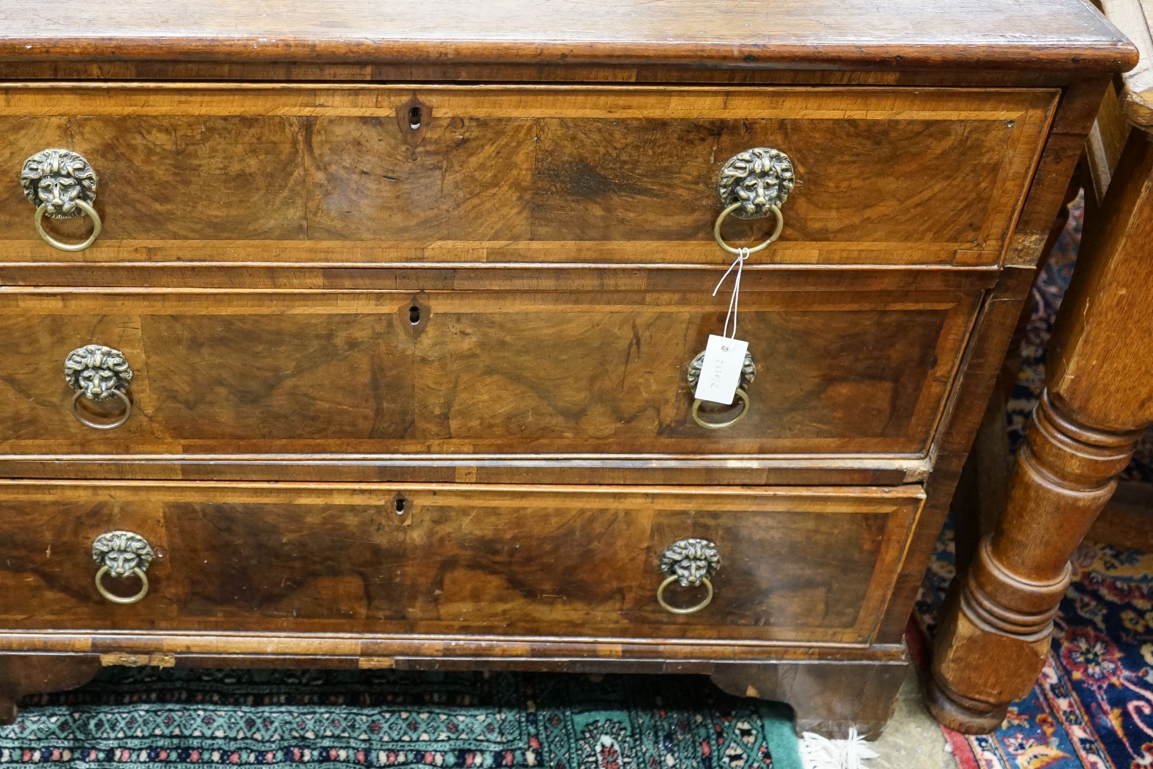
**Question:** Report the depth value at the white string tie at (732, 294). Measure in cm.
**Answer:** 129.4 centimeters

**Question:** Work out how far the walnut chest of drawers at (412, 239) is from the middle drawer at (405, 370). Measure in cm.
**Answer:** 12.8 centimeters

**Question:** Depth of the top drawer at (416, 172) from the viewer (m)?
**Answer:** 1.235 meters

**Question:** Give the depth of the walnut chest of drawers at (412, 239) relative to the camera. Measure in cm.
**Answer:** 127.1 centimeters

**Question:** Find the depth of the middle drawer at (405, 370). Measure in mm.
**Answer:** 1345 millimeters

